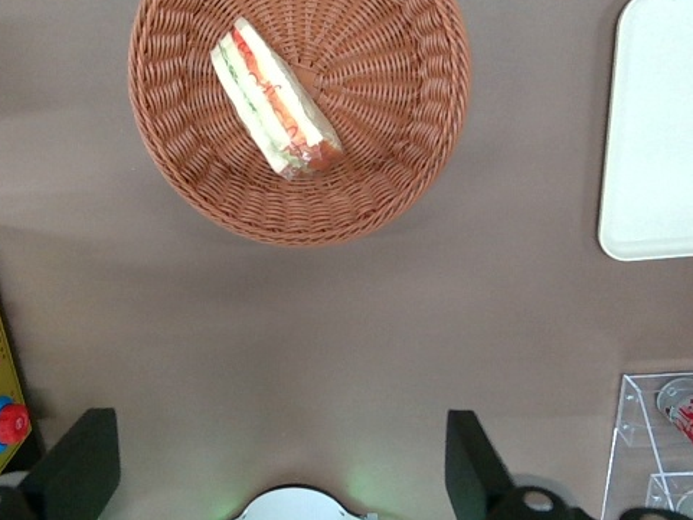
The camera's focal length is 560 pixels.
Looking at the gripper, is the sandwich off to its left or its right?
Left
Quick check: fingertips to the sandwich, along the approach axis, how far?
302 mm
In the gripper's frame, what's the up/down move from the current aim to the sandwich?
Up 112 mm
